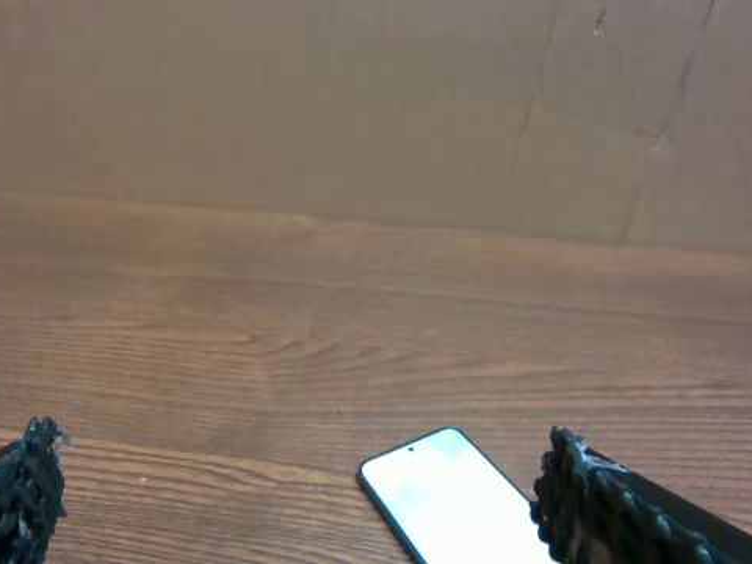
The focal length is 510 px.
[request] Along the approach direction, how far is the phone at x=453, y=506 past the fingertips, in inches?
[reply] 4.7 inches
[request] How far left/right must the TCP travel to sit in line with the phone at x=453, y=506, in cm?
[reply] right by 7.9 centimetres
